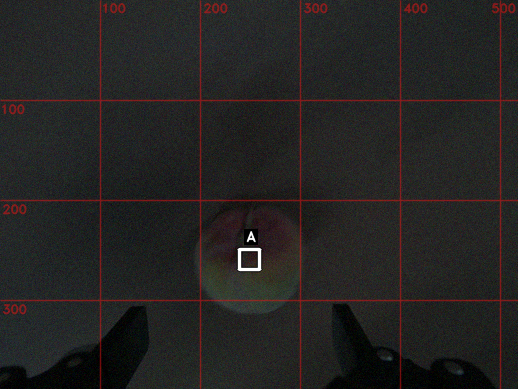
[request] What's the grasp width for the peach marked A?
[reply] ~80 mm.
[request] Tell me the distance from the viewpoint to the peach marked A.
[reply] ~214 mm.
